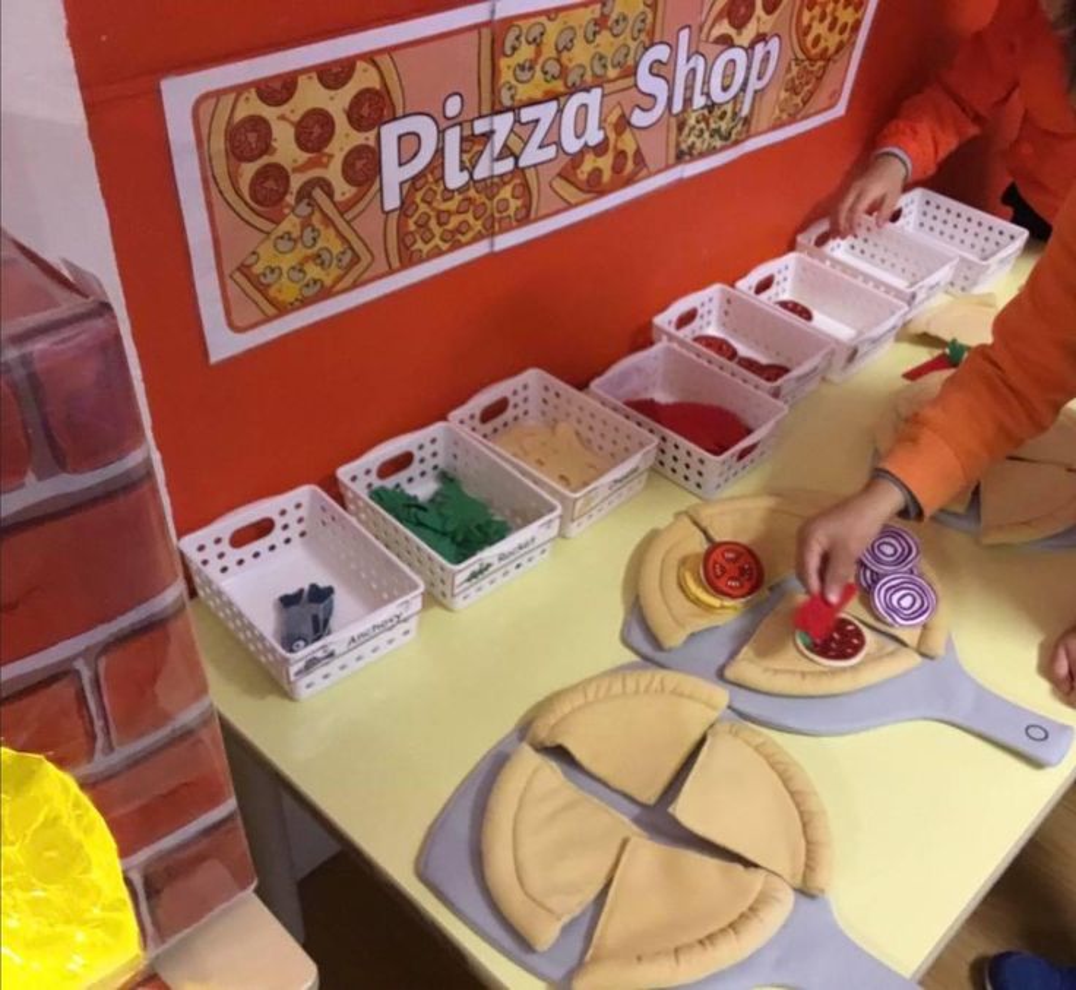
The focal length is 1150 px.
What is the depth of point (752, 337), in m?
1.122
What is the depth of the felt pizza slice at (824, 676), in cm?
78.7
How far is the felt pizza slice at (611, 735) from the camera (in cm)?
73.9
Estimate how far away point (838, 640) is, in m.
0.798
